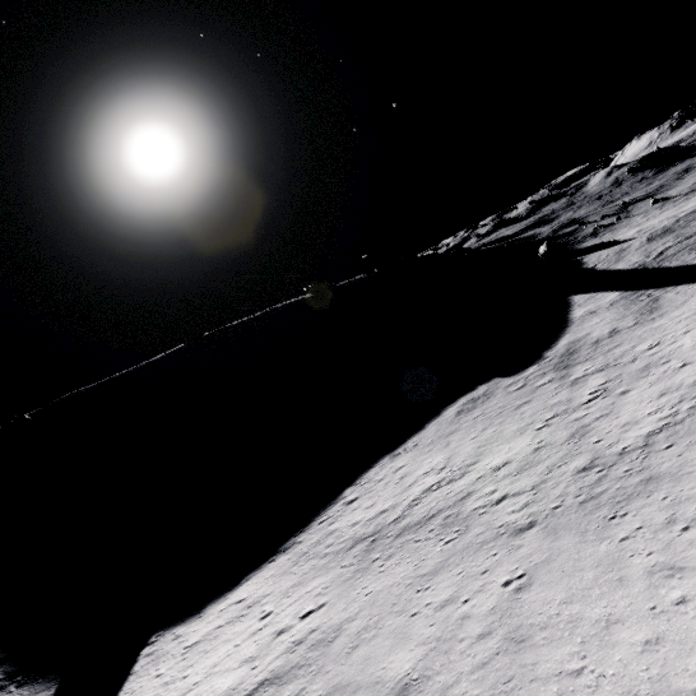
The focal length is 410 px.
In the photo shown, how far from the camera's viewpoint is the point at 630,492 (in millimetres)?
13556

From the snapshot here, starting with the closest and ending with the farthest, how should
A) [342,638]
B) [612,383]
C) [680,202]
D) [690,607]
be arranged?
[690,607] → [342,638] → [612,383] → [680,202]

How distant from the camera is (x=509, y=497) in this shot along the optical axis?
17350mm

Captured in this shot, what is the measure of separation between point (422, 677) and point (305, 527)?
17.7 metres

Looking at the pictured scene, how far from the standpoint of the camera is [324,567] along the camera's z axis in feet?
70.2

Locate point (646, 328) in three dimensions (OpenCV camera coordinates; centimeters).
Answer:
(2138, -142, 2829)

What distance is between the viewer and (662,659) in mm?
8371

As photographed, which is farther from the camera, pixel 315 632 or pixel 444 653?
pixel 315 632

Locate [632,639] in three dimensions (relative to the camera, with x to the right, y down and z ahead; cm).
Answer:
(636, 647, 907)

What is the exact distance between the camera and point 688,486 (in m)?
12.4

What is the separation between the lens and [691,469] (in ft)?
42.8

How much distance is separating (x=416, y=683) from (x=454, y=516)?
789 cm

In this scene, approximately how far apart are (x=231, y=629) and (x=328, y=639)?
27.8 ft

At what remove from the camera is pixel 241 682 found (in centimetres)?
1628

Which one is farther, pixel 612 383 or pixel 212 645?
pixel 612 383

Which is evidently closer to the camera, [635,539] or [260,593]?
[635,539]

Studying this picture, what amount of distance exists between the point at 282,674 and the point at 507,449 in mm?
14233

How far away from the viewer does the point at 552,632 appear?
406 inches

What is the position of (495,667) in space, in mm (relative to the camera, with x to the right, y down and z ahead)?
(3697, 7947, 10320)

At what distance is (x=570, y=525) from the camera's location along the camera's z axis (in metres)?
13.6

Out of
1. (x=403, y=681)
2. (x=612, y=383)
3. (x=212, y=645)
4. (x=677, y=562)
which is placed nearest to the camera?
(x=677, y=562)

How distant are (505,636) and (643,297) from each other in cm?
3368

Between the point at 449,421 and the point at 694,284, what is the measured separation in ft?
71.2
